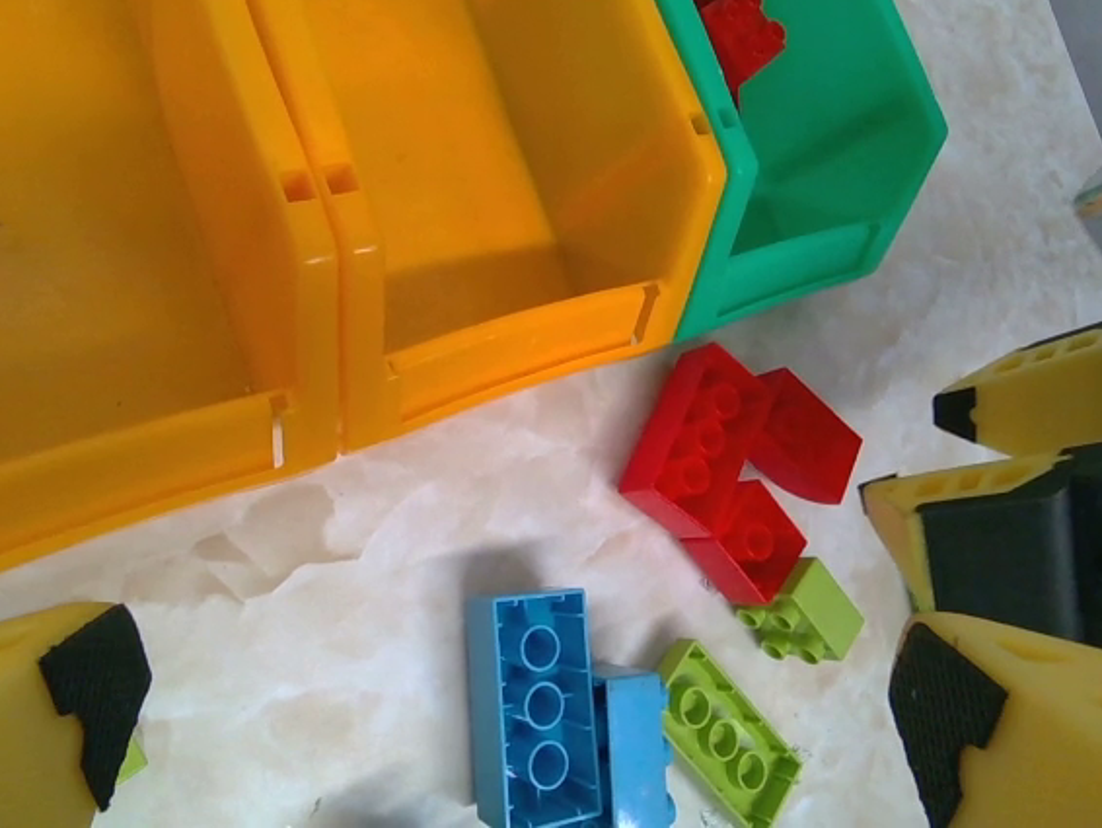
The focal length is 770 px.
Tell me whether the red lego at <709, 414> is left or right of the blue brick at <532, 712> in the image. right
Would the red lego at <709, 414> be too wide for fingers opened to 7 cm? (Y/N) N
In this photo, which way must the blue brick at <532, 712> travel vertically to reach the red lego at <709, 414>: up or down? up
